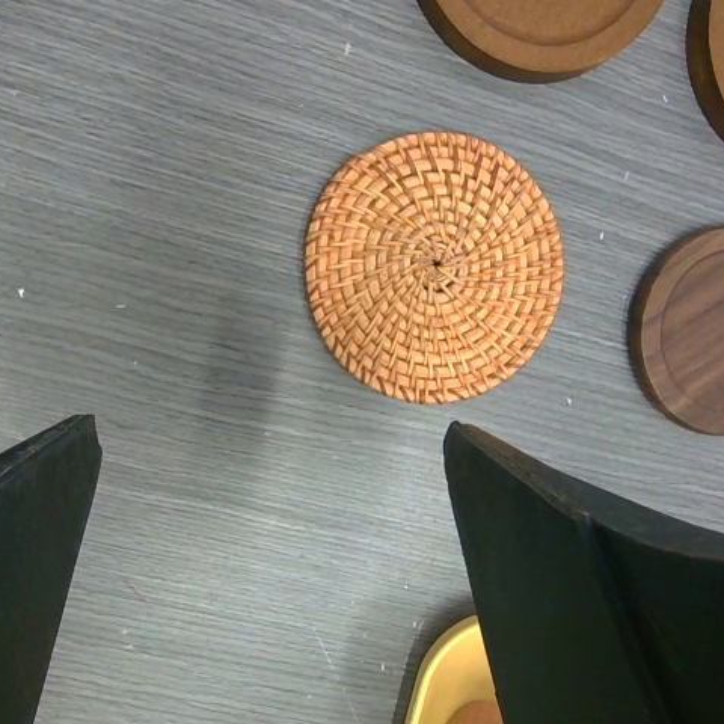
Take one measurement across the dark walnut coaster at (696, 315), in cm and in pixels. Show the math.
Actual size: about 8.2 cm
Edges: (696, 236), (696, 430)
Size in the image = 430 - 236 = 194 px
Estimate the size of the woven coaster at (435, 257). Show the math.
Actual size: about 10.5 cm
Edges: (433, 133), (433, 401)
Size in the image = 401 - 133 = 268 px
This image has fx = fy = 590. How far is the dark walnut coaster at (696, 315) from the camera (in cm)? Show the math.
Distance from the camera = focal length * actual size / size in the image = 590 * 8.2 / 194 = 24.9 cm
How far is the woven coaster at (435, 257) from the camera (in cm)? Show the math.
Distance from the camera = focal length * actual size / size in the image = 590 * 10.5 / 268 = 23.1 cm
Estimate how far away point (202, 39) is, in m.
0.221
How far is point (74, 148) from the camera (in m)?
0.218
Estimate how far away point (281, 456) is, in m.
0.235
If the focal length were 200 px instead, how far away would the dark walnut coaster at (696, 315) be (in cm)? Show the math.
Distance from the camera = focal length * actual size / size in the image = 200 * 8.2 / 194 = 8.5 cm
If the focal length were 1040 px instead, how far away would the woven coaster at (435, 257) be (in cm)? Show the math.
Distance from the camera = focal length * actual size / size in the image = 1040 * 10.5 / 268 = 40.7 cm
